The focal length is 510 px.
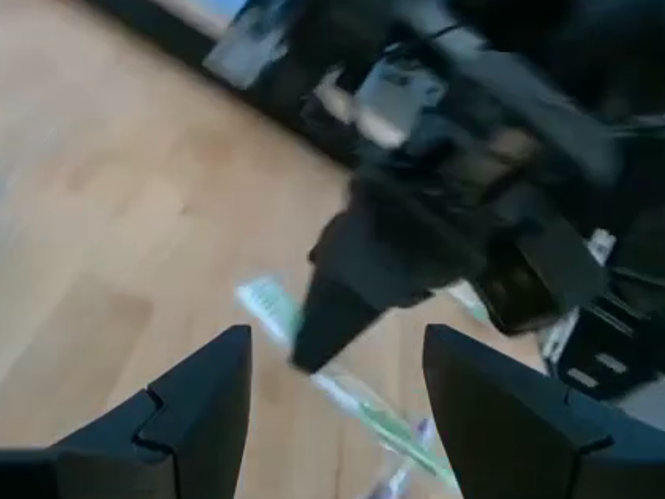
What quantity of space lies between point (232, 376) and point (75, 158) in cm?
31.4

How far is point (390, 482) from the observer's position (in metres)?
0.320

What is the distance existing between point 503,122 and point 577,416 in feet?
0.410

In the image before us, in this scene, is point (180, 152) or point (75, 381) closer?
point (75, 381)

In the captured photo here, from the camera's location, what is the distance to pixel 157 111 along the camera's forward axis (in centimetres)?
42.7

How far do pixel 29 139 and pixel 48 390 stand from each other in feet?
0.595

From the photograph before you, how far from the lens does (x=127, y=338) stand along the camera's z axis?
0.908 feet

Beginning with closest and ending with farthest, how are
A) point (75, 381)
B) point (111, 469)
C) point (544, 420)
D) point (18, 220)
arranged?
point (111, 469) → point (544, 420) → point (75, 381) → point (18, 220)

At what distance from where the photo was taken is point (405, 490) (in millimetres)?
322

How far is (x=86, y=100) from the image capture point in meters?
0.384

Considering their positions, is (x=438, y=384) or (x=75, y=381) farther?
(x=75, y=381)

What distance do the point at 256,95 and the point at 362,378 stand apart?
306 mm

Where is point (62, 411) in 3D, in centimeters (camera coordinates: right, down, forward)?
(-12.9, 7.7, 23.2)

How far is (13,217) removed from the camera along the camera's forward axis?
0.282 meters

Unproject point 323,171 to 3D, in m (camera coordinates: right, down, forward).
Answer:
(-0.011, -0.079, 0.522)

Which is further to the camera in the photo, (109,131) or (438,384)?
(109,131)

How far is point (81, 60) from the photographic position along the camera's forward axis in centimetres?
41.1

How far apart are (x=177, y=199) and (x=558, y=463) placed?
0.345m

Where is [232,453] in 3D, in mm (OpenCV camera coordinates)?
(-17, 35, 86)

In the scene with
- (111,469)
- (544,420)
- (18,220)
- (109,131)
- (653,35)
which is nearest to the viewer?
(111,469)

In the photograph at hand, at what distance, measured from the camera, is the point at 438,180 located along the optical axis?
0.637 feet

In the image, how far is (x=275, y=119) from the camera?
52.8 centimetres

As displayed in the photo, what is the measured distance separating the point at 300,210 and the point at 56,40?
0.251 meters
